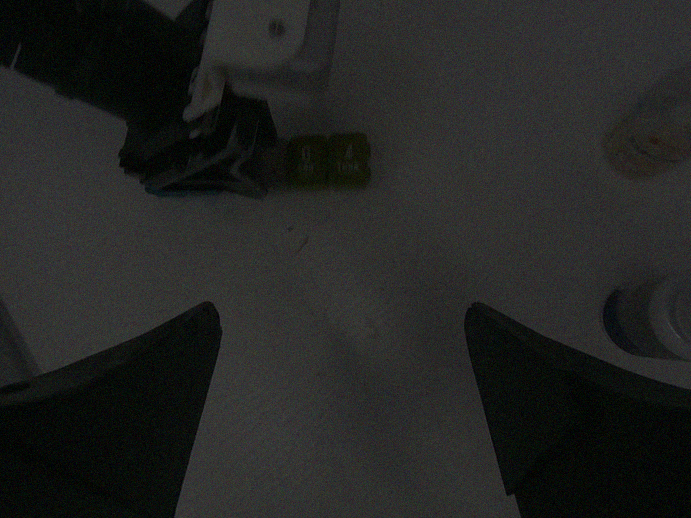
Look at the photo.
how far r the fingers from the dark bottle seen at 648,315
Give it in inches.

7.4 in

